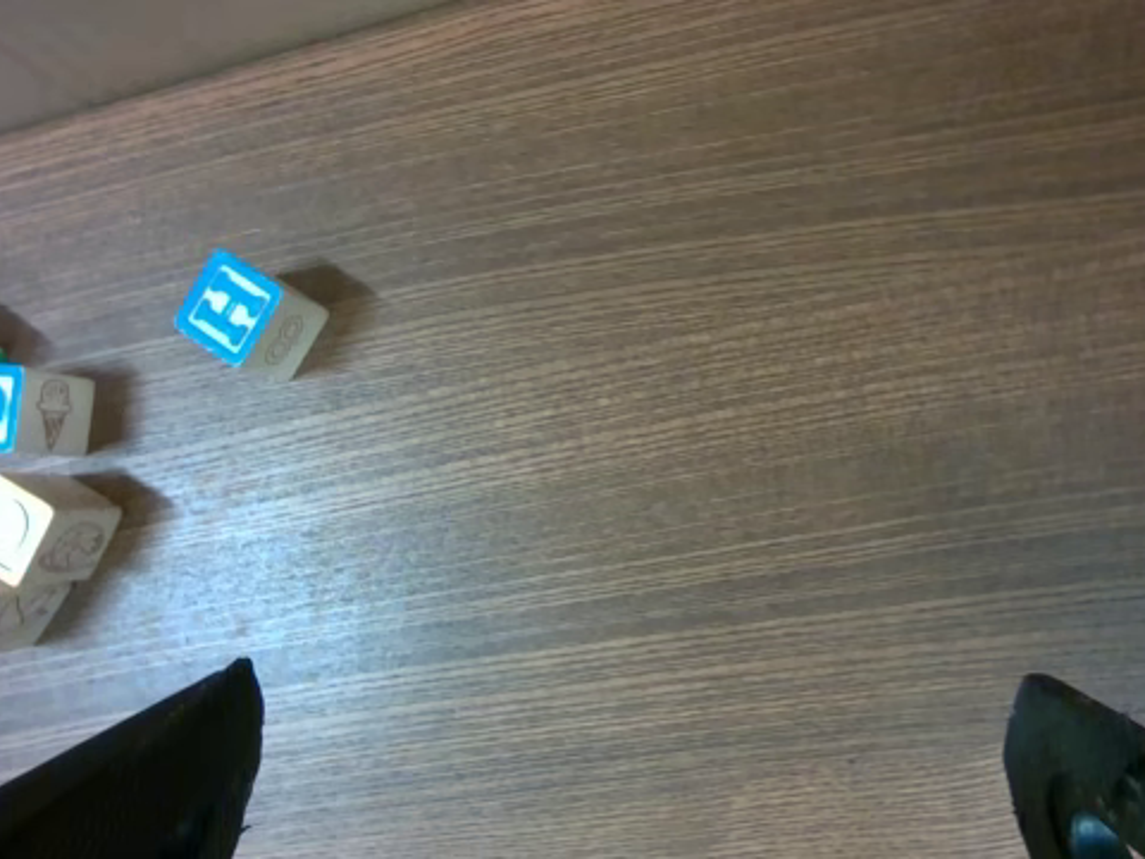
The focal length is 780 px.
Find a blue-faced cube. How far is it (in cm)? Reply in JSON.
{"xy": [251, 320], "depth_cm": 25.0}
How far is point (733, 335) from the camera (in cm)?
25.9
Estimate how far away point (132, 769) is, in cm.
7.1
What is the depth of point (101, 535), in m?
0.277
